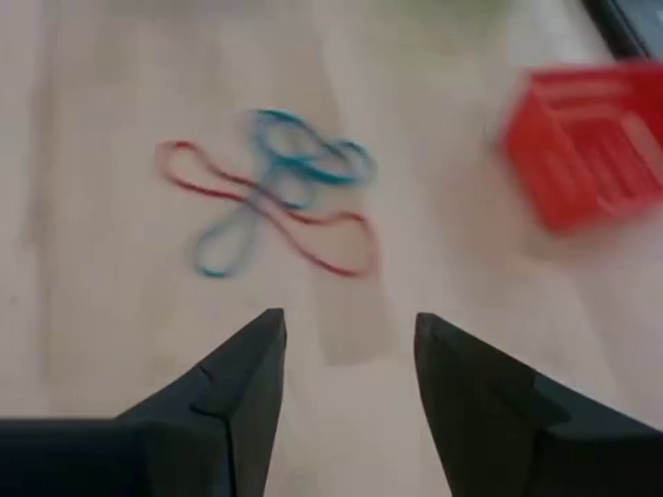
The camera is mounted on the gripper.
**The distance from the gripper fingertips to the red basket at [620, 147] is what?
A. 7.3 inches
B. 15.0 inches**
B

